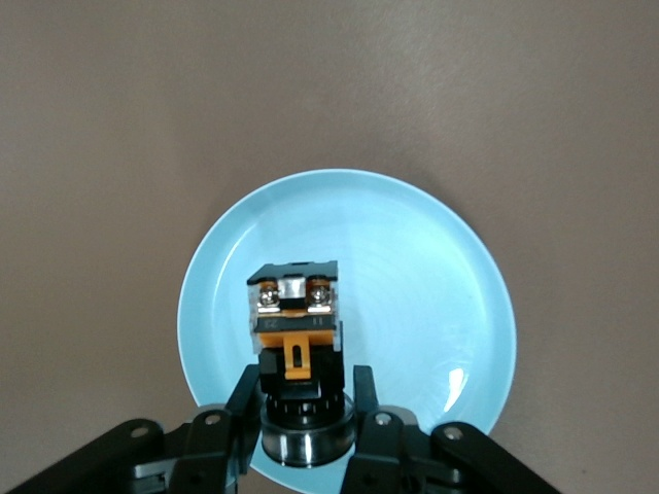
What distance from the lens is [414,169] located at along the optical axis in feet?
0.715

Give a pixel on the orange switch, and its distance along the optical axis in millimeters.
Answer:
(297,328), 123 millimeters

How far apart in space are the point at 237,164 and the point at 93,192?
0.325 ft

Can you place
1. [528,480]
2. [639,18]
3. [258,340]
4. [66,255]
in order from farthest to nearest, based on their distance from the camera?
1. [66,255]
2. [639,18]
3. [258,340]
4. [528,480]

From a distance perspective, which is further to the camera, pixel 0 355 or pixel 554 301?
pixel 0 355

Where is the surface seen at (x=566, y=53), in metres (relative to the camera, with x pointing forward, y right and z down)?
(0.199, 0.118, -0.100)

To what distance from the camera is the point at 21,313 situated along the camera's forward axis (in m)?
0.272

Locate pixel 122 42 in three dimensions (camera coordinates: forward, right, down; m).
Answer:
(0.237, -0.126, -0.125)

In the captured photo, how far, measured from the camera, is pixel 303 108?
224 mm

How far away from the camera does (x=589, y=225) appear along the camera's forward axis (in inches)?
8.13

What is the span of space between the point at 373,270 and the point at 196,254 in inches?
3.91

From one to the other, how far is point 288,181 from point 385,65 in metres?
0.082

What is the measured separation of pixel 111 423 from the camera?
271mm

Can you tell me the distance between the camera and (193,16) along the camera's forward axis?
228mm

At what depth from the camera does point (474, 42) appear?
205 millimetres

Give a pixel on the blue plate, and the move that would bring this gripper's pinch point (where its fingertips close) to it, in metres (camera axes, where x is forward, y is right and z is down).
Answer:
(432, 288), offset (0.055, 0.065, -0.042)

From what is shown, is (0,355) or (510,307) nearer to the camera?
(510,307)

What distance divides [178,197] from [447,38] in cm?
17.6

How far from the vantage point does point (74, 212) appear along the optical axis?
256 mm
